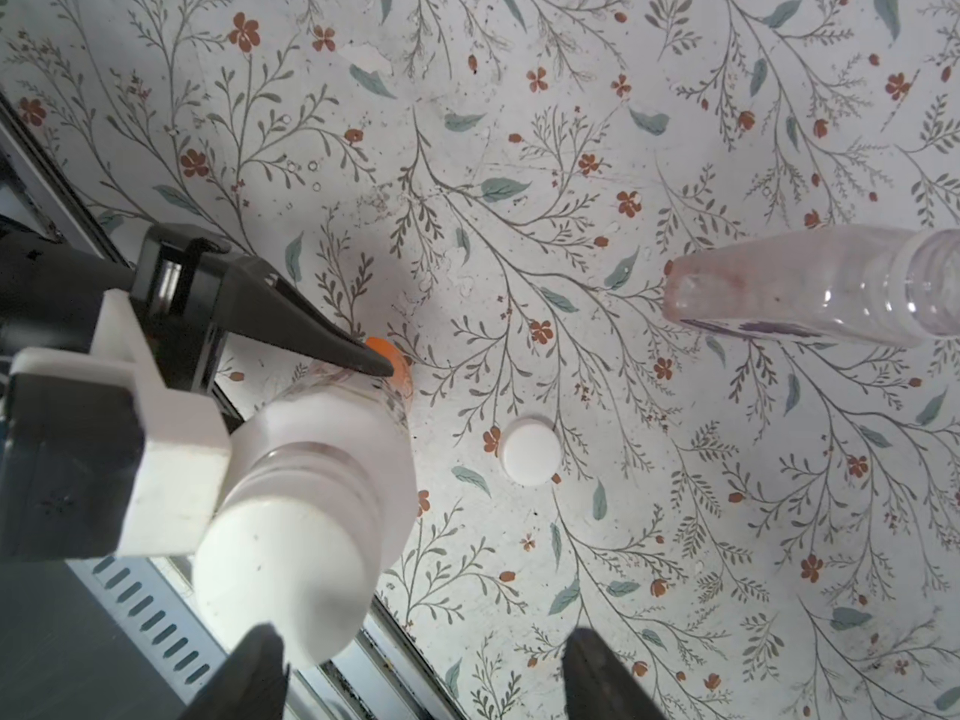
**Question:** Is the purple-labelled bottle at (x=840, y=300) found to the left or right of the white cap at (x=280, y=563) in this wrist-cam image?
**Answer:** right

**Question:** Which lateral direction should the end effector move to get clear of the orange-and-white bottle at (x=333, y=431)?
**Answer:** right

**Question:** For moving the purple-labelled bottle at (x=840, y=300) to the white cap at (x=280, y=563), state the direction in the image: up or down.
**Answer:** down

